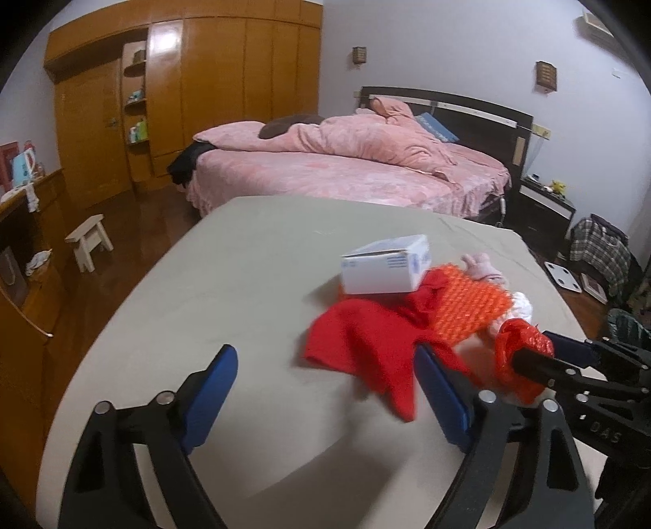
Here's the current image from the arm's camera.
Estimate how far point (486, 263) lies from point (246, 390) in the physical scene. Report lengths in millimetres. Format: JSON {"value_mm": 267}
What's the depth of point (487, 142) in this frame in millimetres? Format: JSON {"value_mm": 1593}
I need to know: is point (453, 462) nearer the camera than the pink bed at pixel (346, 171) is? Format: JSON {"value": true}
